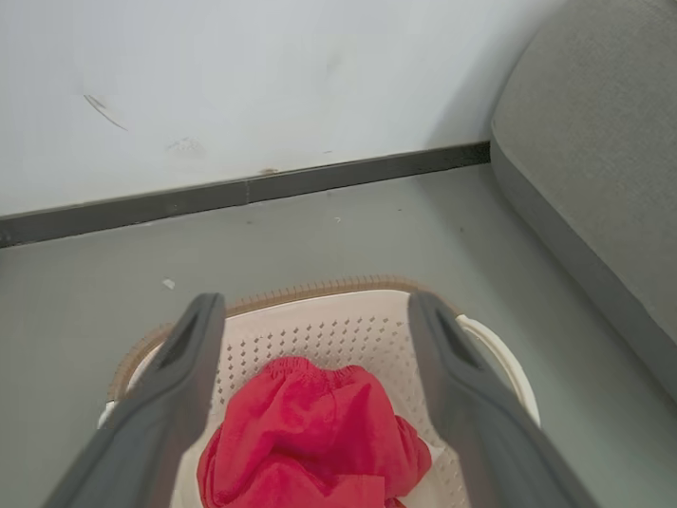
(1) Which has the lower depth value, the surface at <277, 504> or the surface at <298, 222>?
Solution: the surface at <277, 504>
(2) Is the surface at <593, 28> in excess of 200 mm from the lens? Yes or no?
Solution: yes
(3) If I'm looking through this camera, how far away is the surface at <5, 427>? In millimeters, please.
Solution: 438 mm
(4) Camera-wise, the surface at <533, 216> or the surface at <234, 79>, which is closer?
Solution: the surface at <234, 79>
